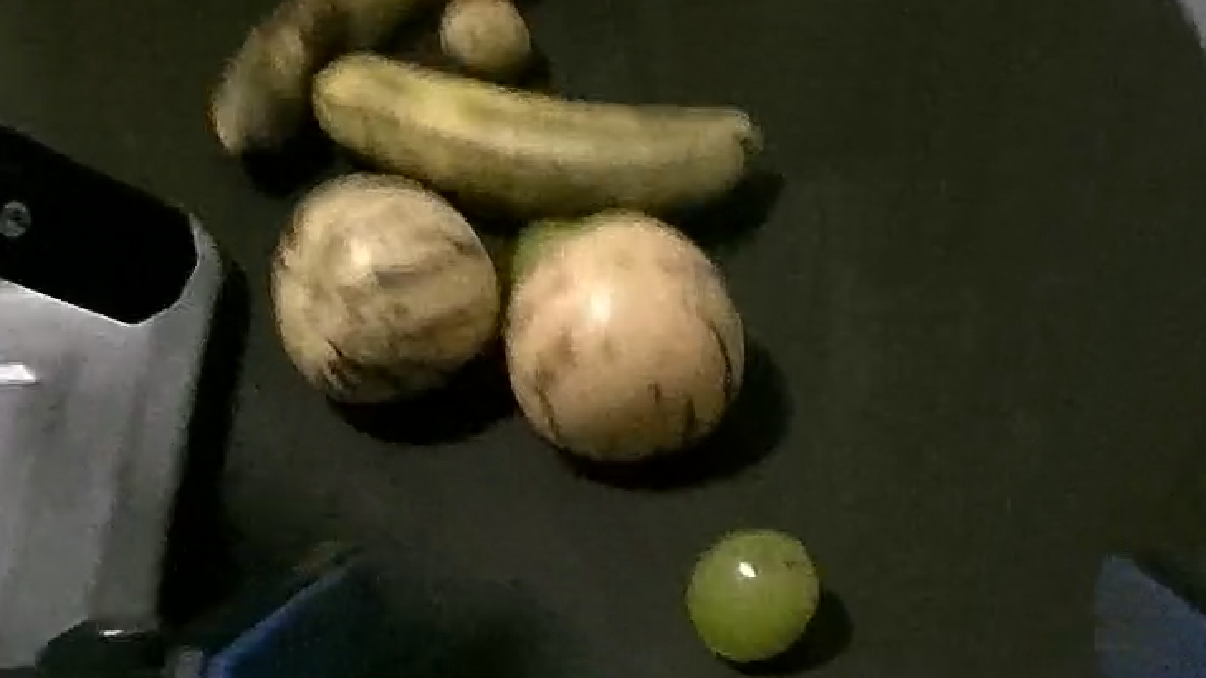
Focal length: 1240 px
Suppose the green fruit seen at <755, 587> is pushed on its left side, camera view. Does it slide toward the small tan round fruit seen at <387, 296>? no
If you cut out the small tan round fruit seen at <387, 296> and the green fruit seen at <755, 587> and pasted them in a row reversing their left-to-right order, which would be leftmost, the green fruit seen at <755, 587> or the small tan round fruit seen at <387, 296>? the green fruit
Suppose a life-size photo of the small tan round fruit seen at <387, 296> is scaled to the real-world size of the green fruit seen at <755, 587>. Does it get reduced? yes
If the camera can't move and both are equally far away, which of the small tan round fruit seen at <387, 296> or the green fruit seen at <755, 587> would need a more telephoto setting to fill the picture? the green fruit
